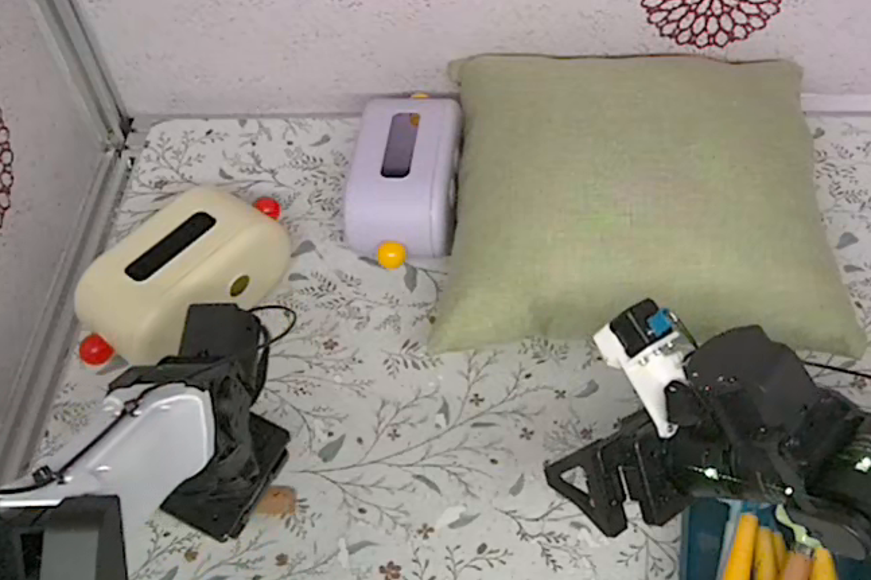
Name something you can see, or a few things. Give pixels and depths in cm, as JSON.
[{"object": "purple toy toaster box", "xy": [407, 160], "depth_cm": 106.7}]
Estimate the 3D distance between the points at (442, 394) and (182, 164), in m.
0.458
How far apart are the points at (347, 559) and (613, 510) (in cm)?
32.1
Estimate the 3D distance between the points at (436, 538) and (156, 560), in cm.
24.9
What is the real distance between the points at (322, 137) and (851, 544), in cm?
84.3
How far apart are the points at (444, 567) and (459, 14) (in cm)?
61.6
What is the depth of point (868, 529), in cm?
57.5
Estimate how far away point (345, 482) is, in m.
0.939
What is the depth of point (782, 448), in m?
0.607
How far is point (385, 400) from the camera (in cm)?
99.4
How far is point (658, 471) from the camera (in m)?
0.701
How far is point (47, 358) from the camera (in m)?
1.073
